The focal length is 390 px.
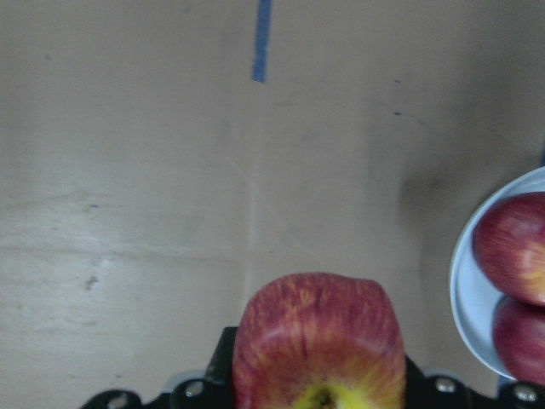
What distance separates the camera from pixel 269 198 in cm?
30.4

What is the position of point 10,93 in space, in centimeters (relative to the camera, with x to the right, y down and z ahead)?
(-19.1, -7.8, 28.0)

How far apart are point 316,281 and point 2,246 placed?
0.276 metres

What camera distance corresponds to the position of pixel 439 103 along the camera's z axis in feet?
0.986

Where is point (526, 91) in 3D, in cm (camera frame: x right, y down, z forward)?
(19.3, -8.5, 30.3)

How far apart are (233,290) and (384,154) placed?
0.159 metres

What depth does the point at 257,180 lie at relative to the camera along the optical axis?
30.1 cm

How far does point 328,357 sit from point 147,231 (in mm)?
221

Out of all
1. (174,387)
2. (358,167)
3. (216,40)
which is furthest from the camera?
(358,167)

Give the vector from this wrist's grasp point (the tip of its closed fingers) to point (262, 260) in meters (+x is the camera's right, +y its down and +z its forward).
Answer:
(-0.023, -0.014, 0.151)

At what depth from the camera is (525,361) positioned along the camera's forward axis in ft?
0.923

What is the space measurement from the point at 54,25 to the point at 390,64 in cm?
24.3

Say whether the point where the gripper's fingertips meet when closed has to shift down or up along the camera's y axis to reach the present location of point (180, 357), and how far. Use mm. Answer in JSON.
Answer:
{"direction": "down", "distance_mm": 66}

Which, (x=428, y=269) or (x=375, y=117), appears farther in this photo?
(x=428, y=269)

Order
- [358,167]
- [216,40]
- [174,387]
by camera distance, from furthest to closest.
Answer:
[358,167] → [216,40] → [174,387]

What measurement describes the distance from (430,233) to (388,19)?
0.547 ft

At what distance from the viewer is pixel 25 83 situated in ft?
0.919

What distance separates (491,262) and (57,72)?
333mm

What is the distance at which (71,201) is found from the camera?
0.966 ft

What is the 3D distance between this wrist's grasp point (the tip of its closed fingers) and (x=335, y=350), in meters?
0.049

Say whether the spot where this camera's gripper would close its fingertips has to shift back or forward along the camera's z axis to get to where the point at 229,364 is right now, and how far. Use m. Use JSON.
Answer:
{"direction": "back", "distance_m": 0.038}

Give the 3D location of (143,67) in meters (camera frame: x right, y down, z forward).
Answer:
(-0.097, -0.097, 0.284)

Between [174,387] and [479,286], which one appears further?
[479,286]

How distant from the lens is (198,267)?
0.308 m

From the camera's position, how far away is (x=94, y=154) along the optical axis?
0.953 feet

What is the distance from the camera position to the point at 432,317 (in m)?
0.327
